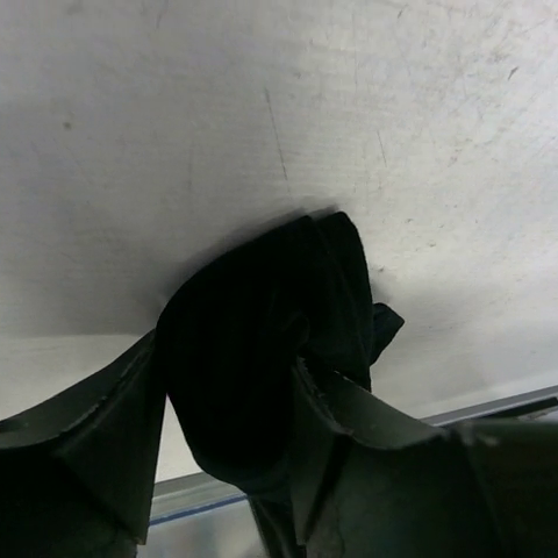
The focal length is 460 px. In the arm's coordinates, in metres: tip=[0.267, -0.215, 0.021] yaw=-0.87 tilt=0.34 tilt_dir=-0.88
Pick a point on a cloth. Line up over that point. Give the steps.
Cloth: pixel (287, 295)
Where the gripper would land: (225, 336)
Error right in the picture ≈ 0.017 m
Error up in the picture ≈ 0.021 m
Picture right, in the arm's axes = (cos(yaw), sin(yaw)) = (cos(-0.87), sin(-0.87)) = (0.645, -0.764)
Picture up, in the arm's axes = (-sin(yaw), cos(yaw)) = (0.764, 0.645)
Move = error right · picture right + error up · picture up = 0.017 · (0.645, -0.764) + 0.021 · (0.764, 0.645) = (0.027, 0.001) m
Goal = tip + move = (0.267, -0.215) + (0.027, 0.001) = (0.294, -0.214) m
Distance to move = √(0.027² + 0.001²) = 0.027 m
Already lined up (within 0.02 m)? 0.027 ≥ 0.02, so no
